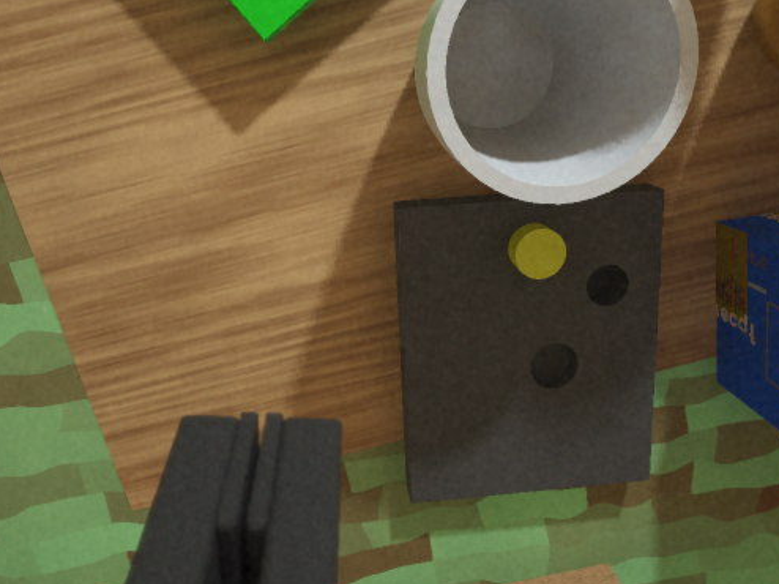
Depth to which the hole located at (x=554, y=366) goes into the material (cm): 0.8
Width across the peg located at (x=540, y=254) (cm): 1.9
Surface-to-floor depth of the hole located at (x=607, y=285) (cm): 1.3
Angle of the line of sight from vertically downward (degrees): 20
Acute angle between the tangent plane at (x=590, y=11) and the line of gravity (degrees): 9
